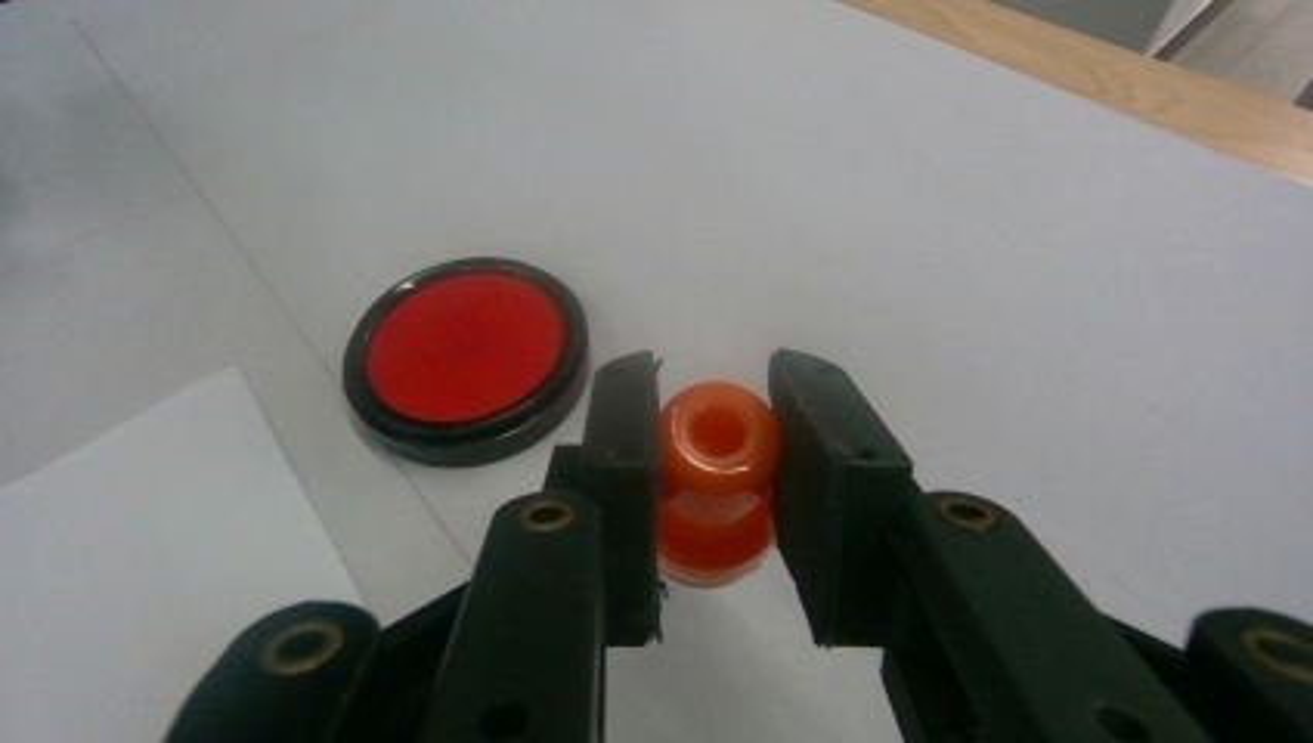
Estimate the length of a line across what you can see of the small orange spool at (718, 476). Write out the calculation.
Actual size ≈ 3.0 cm
Opposite edges: (714, 587), (722, 383)
Apparent size = √((722 - 714)² + (587 - 383)²) = 204 px
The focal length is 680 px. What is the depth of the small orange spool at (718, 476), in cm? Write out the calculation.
Distance from the camera = focal length × actual size / apparent size = 680 × 3.0 / 204 = 10.0 cm
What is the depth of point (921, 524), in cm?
6.9
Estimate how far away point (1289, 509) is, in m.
0.164
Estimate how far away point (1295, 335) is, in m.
0.197
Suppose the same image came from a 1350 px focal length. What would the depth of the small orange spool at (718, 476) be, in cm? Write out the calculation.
Distance from the camera = focal length × actual size / apparent size = 1350 × 3.0 / 204 = 19.9 cm
